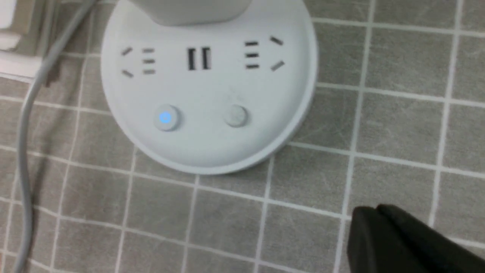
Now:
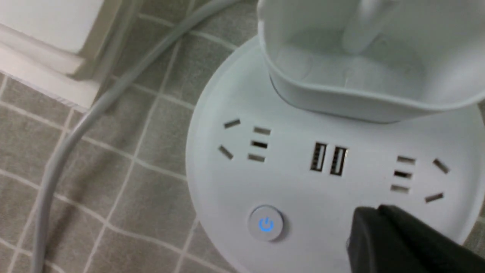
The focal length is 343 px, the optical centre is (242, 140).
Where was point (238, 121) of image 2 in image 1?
[131, 48]
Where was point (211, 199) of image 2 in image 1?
[125, 112]
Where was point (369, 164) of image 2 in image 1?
[228, 52]
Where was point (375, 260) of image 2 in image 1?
on the gripper
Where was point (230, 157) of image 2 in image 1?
[131, 76]
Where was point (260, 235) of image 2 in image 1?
[162, 127]
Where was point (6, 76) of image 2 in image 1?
out of view
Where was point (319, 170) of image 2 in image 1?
[195, 68]
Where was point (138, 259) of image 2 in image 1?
[97, 184]
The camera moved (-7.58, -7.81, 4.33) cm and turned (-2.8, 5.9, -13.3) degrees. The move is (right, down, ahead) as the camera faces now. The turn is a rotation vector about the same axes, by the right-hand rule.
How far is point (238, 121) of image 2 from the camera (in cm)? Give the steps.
Match in image 1: (131, 48)
Lens distortion: small
Without the rotation = (131, 48) rotated by (2.8, -5.9, 13.3) degrees = (117, -3)
Disparity in y = -3 − 121 = -124 px
Pixels from centre = -3 − 140 = -143 px
Depth = (focal length × move down − pixels from centre × move ahead) / disparity = (343 × (-7.81) − (-143) × 4.33) / (-124) = (-2678.83 − (-619.19)) / (-124) = -2059.64 / (-124) = 16.6 cm
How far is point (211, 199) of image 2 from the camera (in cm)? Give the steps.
Match in image 1: (125, 112)
Lens distortion: small
Without the rotation = (125, 112) rotated by (2.8, -5.9, 13.3) degrees = (96, 62)
Disparity in y = 62 − 199 = -137 px
Pixels from centre = 62 − 140 = -78 px
Depth = (focal length × move down − pixels from centre × move ahead) / disparity = (343 × (-7.81) − (-78) × 4.33) / (-137) = (-2678.83 − (-337.74)) / (-137) = -2341.09 / (-137) = 17.1 cm
